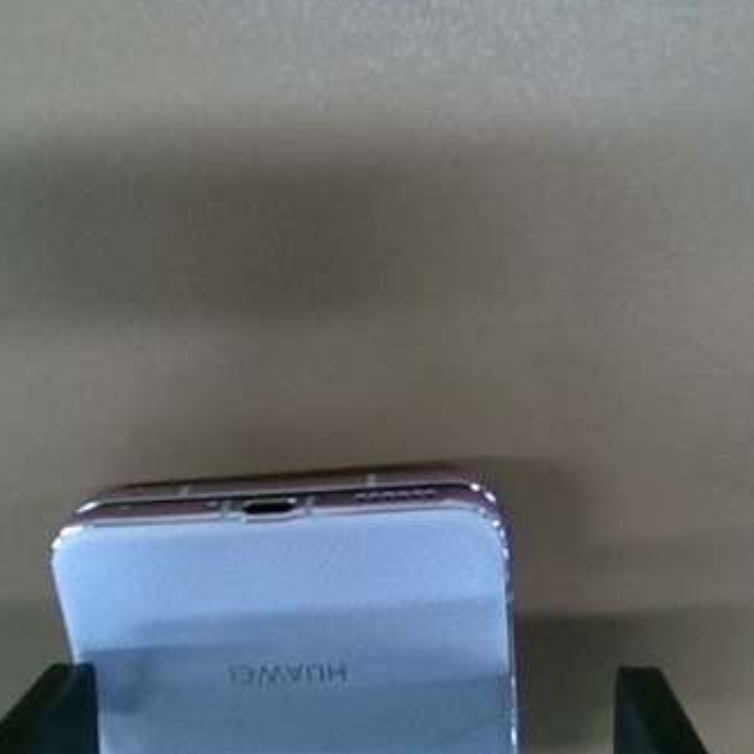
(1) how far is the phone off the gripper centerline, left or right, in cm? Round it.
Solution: left: 1 cm
